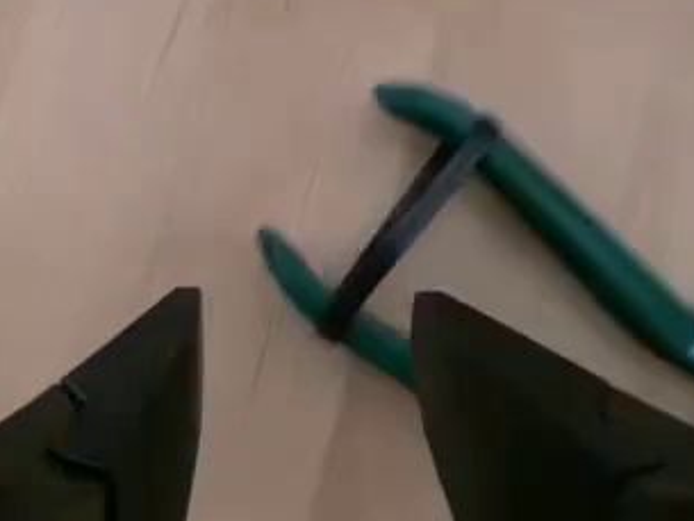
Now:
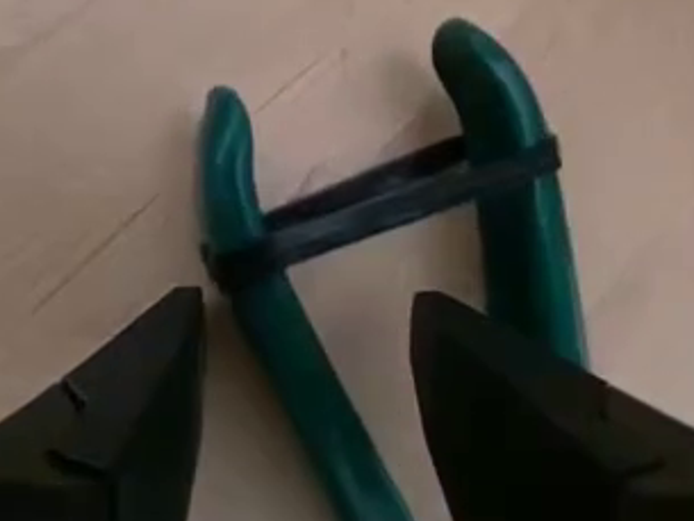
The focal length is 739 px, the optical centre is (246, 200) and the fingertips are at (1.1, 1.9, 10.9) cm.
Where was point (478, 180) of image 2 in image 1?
[448, 173]
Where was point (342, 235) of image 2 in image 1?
[381, 260]
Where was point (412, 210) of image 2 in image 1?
[423, 217]
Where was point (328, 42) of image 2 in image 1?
[315, 143]
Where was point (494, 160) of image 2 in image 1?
[455, 152]
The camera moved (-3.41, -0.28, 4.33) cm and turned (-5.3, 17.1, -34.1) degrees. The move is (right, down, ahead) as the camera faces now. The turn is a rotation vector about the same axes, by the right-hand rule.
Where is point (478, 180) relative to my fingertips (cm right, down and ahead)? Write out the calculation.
Same point in image 1: (448, 173)
Lens distortion: small
With the camera's turn undone = (448, 173) rotated by (5.3, -17.1, 34.1) degrees = (236, 161)
Shift in x = 236 − 478 = -242 px
Pixels from centre = 236 − 246 = -10 px
Depth = (focal length × move right − pixels from centre × move ahead) / shift = (739 × (-3.41) − (-10) × 4.33) / (-242) = (-2519.99 − (-43.3)) / (-242) = -2476.69 / (-242) = 10.2 cm
Right of the camera = (x − centre x) × depth / focal length = (478 − 246) × 10.2 / 739 = 3.2 cm
Down from the camera = (y − centre y) × depth / focal length = (180 − 200) × 10.2 / 739 = -0.3 cm
Offset = (right, down, depth) − fingertips = (3.2, -0.3, 10.2) − (1.1, 1.9, 10.9) = (2.1, -2.2, -0.7) cm
Between the fingers? no
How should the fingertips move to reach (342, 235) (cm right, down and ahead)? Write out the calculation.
Same point in image 1: (381, 260)
Lens distortion: small
With the camera's turn undone = (381, 260) rotated by (5.3, -17.1, 34.1) degrees = (135, 196)
Shift in x = 135 − 342 = -207 px
Pixels from centre = 135 − 246 = -111 px
Depth = (focal length × move right − pixels from centre × move ahead) / shift = (739 × (-3.41) − (-111) × 4.33) / (-207) = (-2519.99 − (-480.63)) / (-207) = -2039.36 / (-207) = 9.9 cm
Right of the camera = (x − centre x) × depth / focal length = (342 − 246) × 9.9 / 739 = 1.3 cm
Down from the camera = (y − centre y) × depth / focal length = (235 − 200) × 9.9 / 739 = 0.5 cm
Offset = (right, down, depth) − fingertips = (1.3, 0.5, 9.9) − (1.1, 1.9, 10.9) = (0.2, -1.4, -1.0) cm
Between the fingers? maybe
